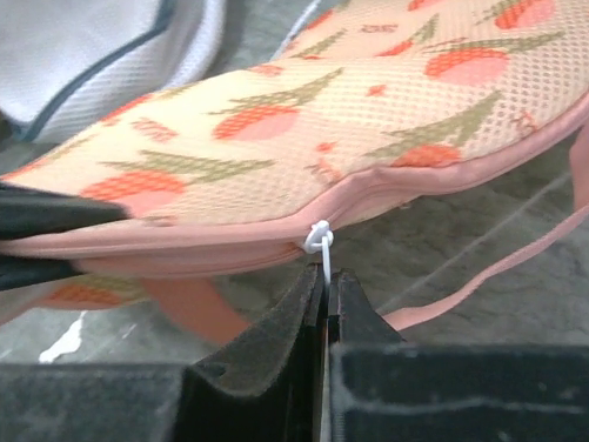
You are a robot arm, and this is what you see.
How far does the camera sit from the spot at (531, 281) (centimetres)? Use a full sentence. The z-distance from the camera to the spot at (531, 281) is 21.3 centimetres.
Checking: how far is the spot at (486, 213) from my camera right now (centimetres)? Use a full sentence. From where the picture was taken, the spot at (486, 213) is about 23.4 centimetres away.
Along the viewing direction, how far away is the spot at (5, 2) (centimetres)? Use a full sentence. The camera sees the spot at (5, 2) at a depth of 36.9 centimetres.
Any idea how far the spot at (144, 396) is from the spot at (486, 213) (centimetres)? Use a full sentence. The real-world distance between the spot at (144, 396) and the spot at (486, 213) is approximately 22.5 centimetres.
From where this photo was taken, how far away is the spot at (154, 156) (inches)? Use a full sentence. The range from the camera to the spot at (154, 156) is 6.6 inches.
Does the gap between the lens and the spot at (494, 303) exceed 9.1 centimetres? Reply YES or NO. YES
